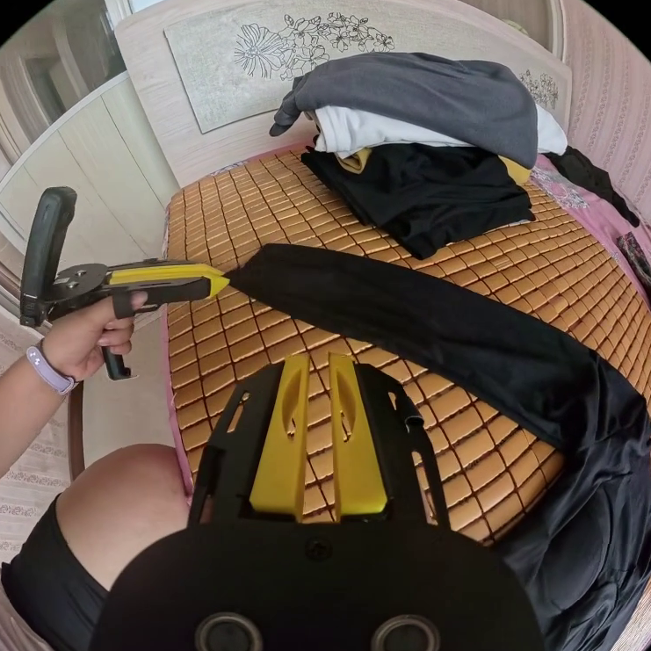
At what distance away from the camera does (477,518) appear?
0.13 metres

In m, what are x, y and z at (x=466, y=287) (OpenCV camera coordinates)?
(0.156, -0.045, 0.250)

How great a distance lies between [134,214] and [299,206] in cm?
57.7

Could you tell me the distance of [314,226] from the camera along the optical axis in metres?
0.32

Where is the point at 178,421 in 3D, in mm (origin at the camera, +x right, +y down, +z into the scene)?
(-141, 88, 199)

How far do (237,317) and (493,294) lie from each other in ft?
0.94

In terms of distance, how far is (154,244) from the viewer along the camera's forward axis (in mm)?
689

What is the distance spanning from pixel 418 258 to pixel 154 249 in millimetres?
826

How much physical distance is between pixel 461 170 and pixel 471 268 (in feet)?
0.38

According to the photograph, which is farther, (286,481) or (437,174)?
(437,174)

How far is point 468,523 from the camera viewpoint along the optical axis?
13.0 centimetres

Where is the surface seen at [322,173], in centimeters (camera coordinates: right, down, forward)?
(-0.3, -20.6, 30.3)

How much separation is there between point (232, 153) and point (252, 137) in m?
0.06

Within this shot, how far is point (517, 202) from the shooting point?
272 mm

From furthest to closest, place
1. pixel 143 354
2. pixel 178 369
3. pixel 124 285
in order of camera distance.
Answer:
pixel 143 354 > pixel 178 369 > pixel 124 285

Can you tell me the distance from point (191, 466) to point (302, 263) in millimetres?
242

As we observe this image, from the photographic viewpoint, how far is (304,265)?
0.28 metres

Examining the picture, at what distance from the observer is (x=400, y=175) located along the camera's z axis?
0.25 meters

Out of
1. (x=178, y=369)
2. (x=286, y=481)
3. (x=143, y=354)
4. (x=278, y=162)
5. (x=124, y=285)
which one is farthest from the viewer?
(x=143, y=354)

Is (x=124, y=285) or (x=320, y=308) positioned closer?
(x=124, y=285)

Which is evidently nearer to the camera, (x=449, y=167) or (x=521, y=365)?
(x=521, y=365)

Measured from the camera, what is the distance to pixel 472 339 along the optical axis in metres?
0.21

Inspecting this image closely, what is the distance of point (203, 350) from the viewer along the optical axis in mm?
237
